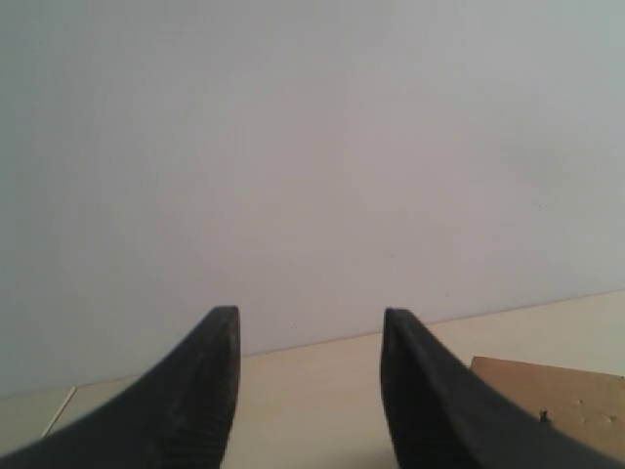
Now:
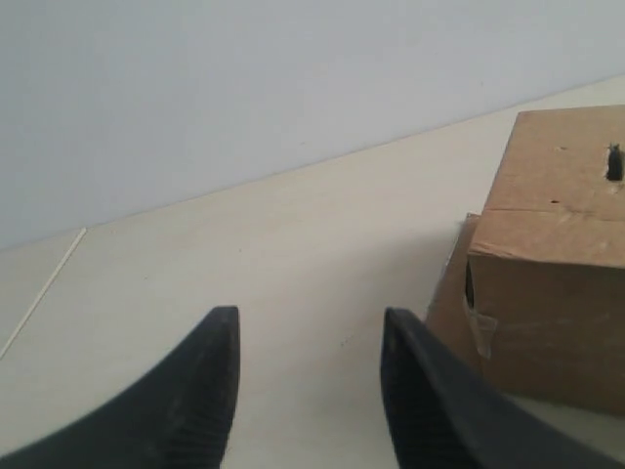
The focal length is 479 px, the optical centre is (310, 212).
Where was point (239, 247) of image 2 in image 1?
hidden
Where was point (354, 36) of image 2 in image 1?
[342, 250]
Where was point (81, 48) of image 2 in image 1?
[113, 238]
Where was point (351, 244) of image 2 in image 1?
[326, 448]
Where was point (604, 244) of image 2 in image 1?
out of view
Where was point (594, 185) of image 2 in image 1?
hidden
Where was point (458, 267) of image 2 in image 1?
out of view
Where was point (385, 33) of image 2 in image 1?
[367, 250]
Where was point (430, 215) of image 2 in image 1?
hidden
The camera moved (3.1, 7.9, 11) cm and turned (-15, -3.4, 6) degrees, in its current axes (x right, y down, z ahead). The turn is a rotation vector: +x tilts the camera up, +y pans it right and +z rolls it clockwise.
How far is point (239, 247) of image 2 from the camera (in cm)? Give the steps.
Match in image 1: hidden, so can't triangulate
Depth ≈ 55.0 cm
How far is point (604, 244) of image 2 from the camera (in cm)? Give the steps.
Match in image 1: out of view, so can't triangulate
Depth ≈ 23.2 cm
